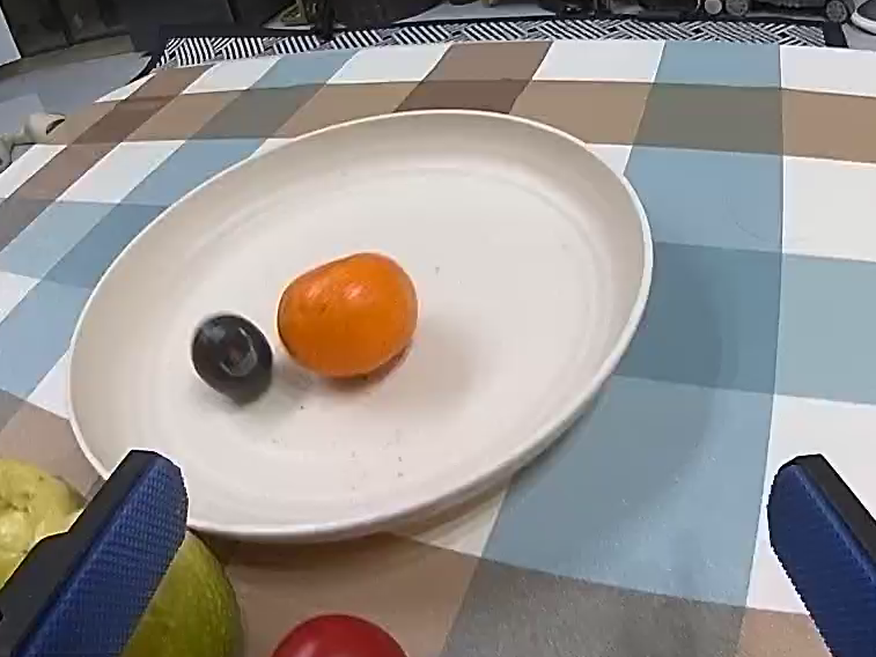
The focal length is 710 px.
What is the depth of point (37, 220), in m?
0.36
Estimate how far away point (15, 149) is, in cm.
172.9
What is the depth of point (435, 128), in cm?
29.0
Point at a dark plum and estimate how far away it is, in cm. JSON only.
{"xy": [234, 356], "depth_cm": 20.5}
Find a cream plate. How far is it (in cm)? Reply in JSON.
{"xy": [513, 206], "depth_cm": 26.5}
